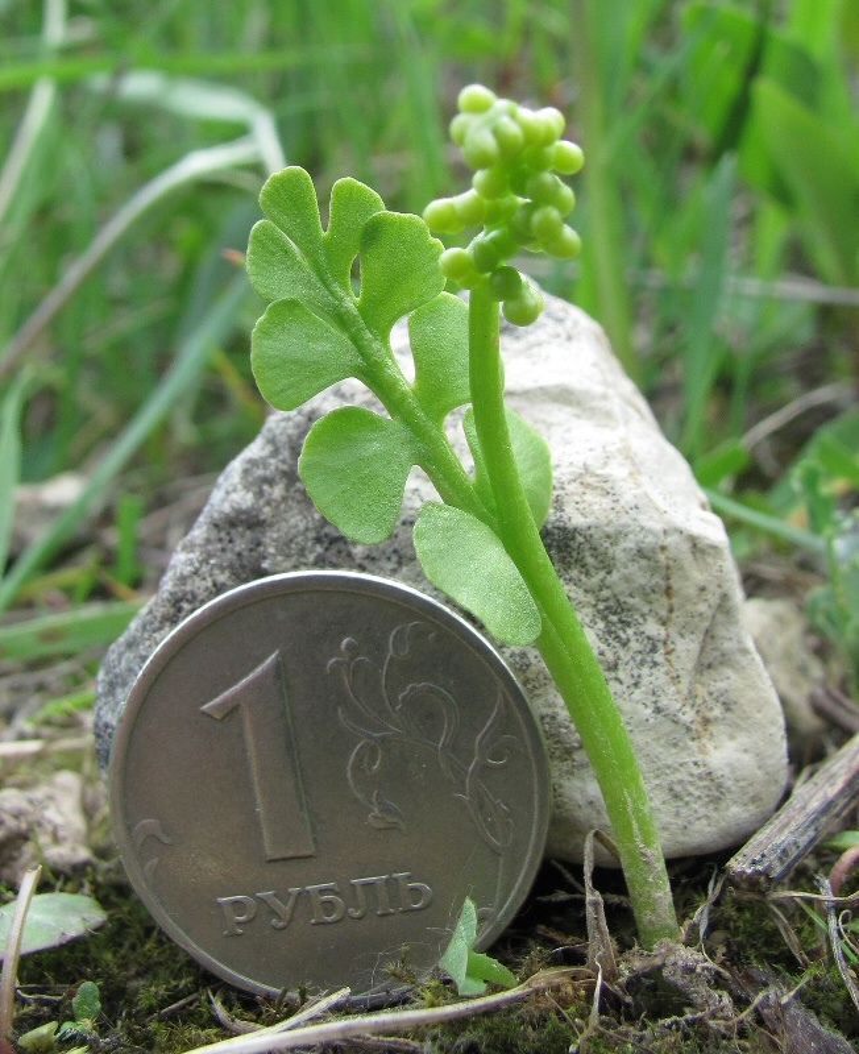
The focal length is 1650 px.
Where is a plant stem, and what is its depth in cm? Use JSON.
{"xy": [569, 639], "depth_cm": 7.7}
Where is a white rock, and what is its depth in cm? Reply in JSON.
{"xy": [602, 567], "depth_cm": 8.5}
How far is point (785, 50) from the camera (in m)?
0.141
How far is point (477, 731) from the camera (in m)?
0.081
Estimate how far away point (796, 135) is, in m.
0.137
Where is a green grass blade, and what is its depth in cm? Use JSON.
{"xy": [706, 305], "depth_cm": 12.4}
